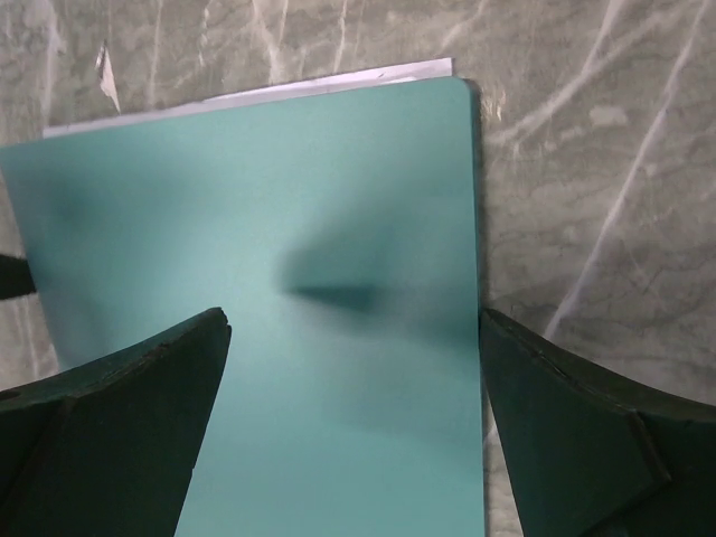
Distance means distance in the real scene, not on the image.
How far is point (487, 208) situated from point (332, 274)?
6.1cm

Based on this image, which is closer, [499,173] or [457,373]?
[499,173]

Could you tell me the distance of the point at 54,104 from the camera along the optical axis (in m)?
0.22

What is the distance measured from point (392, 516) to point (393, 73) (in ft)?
0.58

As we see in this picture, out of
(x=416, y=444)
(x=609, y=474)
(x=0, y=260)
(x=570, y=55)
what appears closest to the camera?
(x=609, y=474)

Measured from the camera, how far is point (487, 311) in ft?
0.47

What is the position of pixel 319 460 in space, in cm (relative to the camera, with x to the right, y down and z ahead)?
(-2.1, 8.7, 19.7)

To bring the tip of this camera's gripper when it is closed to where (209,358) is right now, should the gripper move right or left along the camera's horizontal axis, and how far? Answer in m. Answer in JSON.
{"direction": "left", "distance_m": 0.042}

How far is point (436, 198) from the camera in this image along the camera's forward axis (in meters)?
0.14

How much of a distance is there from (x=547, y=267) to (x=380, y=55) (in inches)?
3.35

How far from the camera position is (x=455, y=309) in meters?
0.15

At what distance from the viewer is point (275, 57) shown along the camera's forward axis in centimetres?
15.6

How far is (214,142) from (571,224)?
132 mm

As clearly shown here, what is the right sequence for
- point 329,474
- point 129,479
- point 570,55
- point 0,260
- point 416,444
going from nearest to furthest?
point 129,479 < point 570,55 < point 416,444 < point 329,474 < point 0,260

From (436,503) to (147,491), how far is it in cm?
12.1

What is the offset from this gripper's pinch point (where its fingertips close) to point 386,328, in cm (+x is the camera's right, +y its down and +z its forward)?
(1.3, 0.4, 1.3)

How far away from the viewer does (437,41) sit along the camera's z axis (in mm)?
131

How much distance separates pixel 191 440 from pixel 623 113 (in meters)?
0.14

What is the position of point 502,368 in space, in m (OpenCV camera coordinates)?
(0.038, 0.029, 0.123)

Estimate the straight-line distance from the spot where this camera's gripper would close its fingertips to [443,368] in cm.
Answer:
3.9

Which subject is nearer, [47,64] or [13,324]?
[47,64]

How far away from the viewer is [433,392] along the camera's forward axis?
0.533 feet

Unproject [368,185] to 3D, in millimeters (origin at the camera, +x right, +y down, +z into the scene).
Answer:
(1, -27, 149)

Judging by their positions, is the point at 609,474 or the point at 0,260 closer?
the point at 609,474

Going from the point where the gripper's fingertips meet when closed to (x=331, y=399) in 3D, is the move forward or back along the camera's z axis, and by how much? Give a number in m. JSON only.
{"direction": "forward", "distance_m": 0.034}

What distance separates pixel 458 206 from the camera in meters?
0.14

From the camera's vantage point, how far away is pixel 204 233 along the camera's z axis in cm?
18.6
